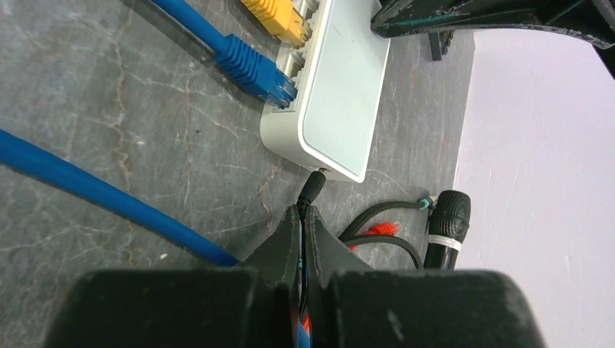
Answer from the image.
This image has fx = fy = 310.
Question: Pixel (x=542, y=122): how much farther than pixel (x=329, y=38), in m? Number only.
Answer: 0.336

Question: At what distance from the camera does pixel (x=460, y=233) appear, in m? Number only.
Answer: 0.349

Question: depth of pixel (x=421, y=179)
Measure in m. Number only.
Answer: 0.356

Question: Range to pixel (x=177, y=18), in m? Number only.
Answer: 0.100

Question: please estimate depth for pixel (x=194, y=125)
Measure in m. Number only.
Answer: 0.113

